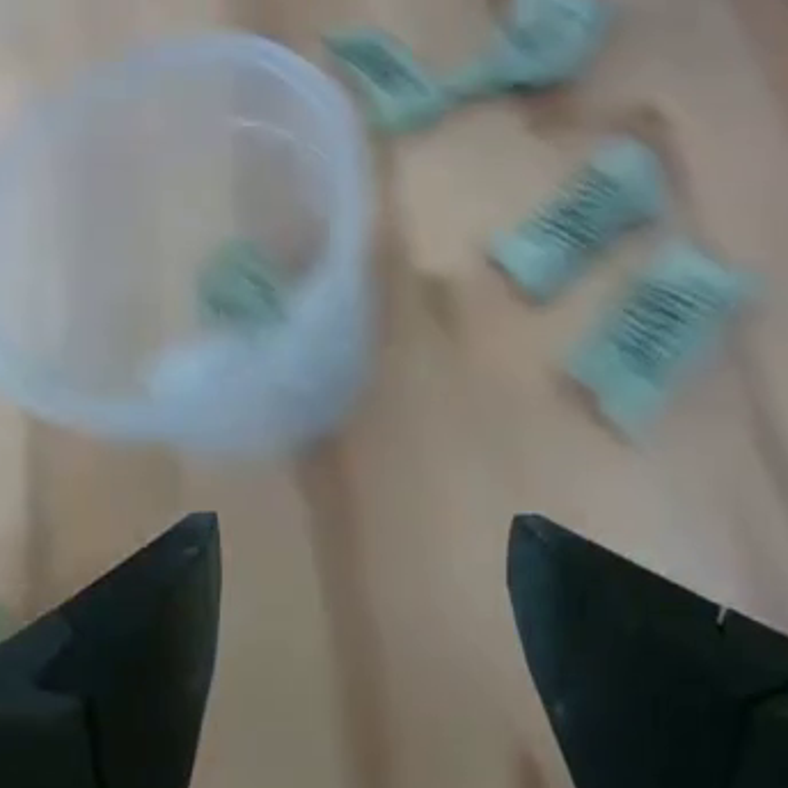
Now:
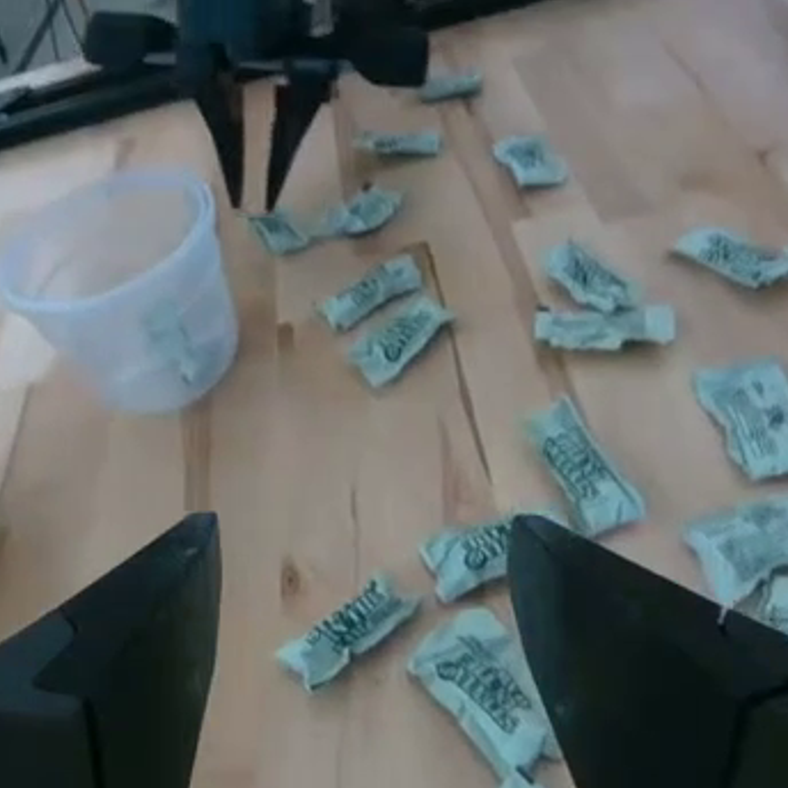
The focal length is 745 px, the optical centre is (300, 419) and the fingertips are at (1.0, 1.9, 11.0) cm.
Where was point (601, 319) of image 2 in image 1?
out of view
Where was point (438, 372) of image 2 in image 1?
[730, 406]
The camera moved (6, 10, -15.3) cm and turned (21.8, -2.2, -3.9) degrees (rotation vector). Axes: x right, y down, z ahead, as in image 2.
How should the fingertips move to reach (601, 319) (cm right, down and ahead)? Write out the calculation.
In image 1: out of view, so can't triangulate
Estimated depth ≈ 33.4 cm
Right of the camera = (x - centre x) * depth / focal length = (601 - 300) * 33.4 / 745 = 13.5 cm
Down from the camera = (y - centre y) * depth / focal length = (319 - 419) * 33.4 / 745 = -4.5 cm
Offset = (right, down, depth) - fingertips = (13.5, -4.5, 33.4) - (1.0, 1.9, 11.0) = (12.5, -6.4, 22.4) cm
Between the fingers? no
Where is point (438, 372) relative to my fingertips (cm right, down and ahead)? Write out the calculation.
In image 1: (730, 406)
Lens distortion: small
Without the rotation = (730, 406) rotated by (-21.8, 2.2, 3.9) degrees = (795, 740)
Disparity in y = 740 - 372 = 368 px
Pixels from centre = 740 - 419 = 321 px
Depth = (focal length * move down - pixels from centre * move ahead) / disparity = (745 * 10 - 321 * (-15.3)) / 368 = (7450 - (-4911.3)) / 368 = 12361.3 / 368 = 33.6 cm
Right of the camera = (x - centre x) * depth / focal length = (438 - 300) * 33.6 / 745 = 6.2 cm
Down from the camera = (y - centre y) * depth / focal length = (372 - 419) * 33.6 / 745 = -2.1 cm
Offset = (right, down, depth) - fingertips = (6.2, -2.1, 33.6) - (1.0, 1.9, 11.0) = (5.2, -4.0, 22.6) cm
Between the fingers? no
